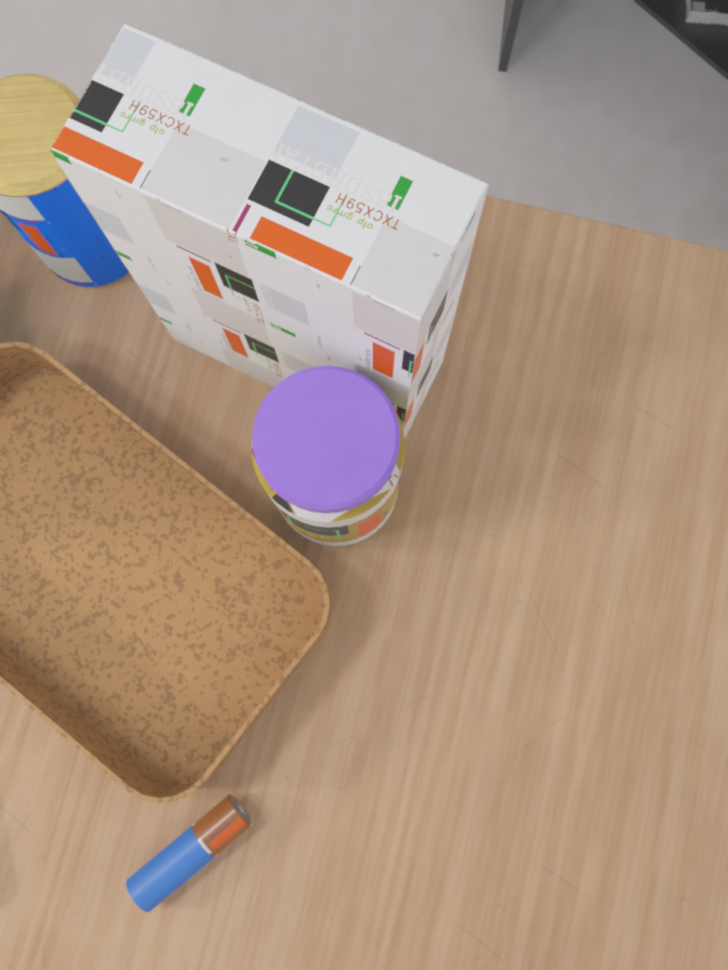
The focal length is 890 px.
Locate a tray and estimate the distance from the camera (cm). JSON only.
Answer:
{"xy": [136, 588], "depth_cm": 51.1}

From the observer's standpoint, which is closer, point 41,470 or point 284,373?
point 284,373

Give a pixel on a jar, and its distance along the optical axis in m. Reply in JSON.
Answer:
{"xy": [329, 454], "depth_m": 0.394}

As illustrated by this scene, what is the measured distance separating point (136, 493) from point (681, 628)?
325 mm

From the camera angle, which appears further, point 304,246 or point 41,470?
point 41,470

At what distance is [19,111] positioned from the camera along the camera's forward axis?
435 mm

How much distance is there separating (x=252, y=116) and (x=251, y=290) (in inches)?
2.82

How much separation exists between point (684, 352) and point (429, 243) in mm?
275

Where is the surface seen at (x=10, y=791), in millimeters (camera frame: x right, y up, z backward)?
(-198, -172, -497)

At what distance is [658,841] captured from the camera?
19.31 inches

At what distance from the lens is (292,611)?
50.8 cm

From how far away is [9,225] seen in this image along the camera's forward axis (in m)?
0.556

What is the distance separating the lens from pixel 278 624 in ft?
1.664

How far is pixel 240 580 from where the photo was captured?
0.512 metres

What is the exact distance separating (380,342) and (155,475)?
21.2 centimetres

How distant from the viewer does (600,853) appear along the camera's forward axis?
489 millimetres

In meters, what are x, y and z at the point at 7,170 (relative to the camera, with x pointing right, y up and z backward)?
(-0.173, 0.152, -0.430)

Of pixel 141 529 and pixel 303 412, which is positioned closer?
pixel 303 412

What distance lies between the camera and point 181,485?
0.522 m
